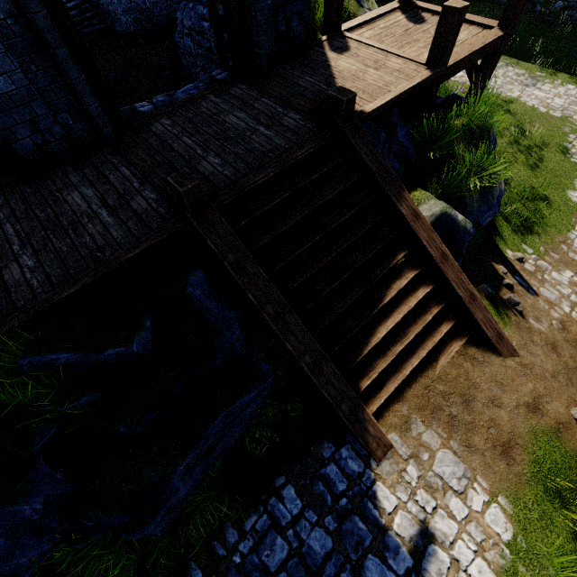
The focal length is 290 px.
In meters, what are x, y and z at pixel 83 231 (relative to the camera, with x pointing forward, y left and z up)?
(4.08, 2.90, 0.81)

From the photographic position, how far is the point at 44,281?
3.66 meters

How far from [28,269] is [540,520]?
25.3 feet

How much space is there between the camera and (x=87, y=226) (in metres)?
4.12

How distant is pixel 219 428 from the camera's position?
3660mm

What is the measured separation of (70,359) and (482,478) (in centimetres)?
562

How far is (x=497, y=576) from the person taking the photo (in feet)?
11.8

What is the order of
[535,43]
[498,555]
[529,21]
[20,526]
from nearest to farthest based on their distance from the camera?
[20,526] < [498,555] < [535,43] < [529,21]

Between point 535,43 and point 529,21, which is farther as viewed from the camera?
point 529,21

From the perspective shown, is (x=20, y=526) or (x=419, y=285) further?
(x=419, y=285)

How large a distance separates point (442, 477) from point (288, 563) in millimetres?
2402

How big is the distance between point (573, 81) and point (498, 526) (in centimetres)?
1883

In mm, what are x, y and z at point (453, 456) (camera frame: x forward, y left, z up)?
(4316, -2475, -2516)

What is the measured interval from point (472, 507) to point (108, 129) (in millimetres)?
7986

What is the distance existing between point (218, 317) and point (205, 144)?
3.14 metres

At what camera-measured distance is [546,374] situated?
5.29 m

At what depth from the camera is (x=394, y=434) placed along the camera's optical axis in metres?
4.44

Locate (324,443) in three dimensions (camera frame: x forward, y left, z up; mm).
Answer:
(4402, -543, -2359)

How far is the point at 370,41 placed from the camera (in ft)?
22.3

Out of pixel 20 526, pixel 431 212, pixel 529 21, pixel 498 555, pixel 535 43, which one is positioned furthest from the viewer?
pixel 529 21

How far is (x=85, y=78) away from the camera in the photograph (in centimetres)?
427

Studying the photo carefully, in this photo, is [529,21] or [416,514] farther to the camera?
[529,21]

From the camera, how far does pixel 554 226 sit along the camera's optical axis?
8883 mm
